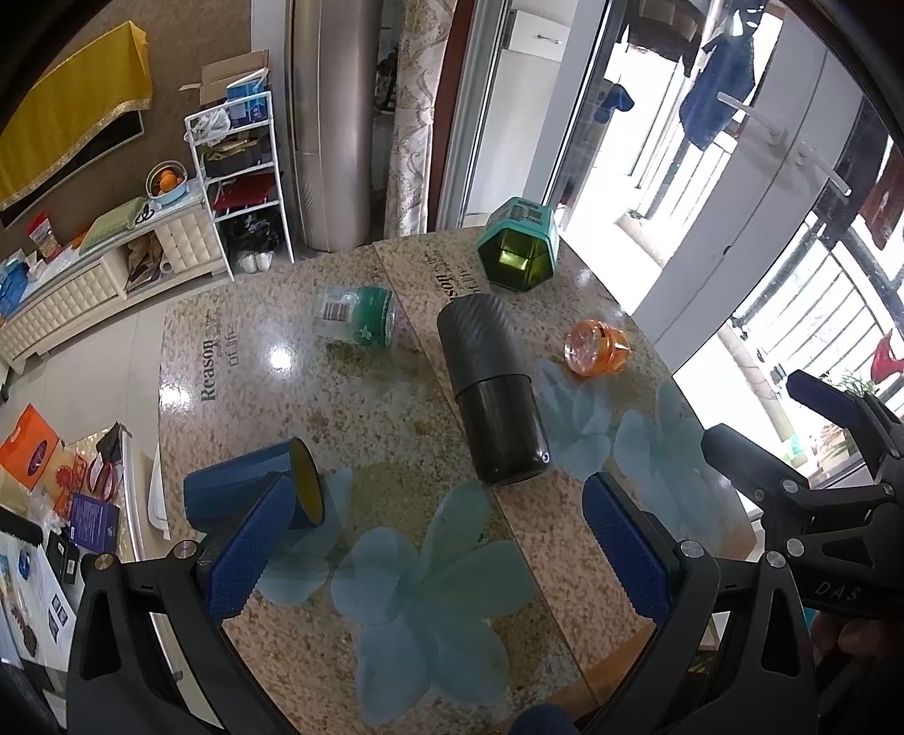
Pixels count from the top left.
Query: How wide must the gripper open to fit around the black flask @ (485, 358) (millimeters)? No need to be exact.
Result: 69 mm
Query: Which object, the blue cup or the orange jar, has more distance to the camera?
Result: The orange jar is the more distant one.
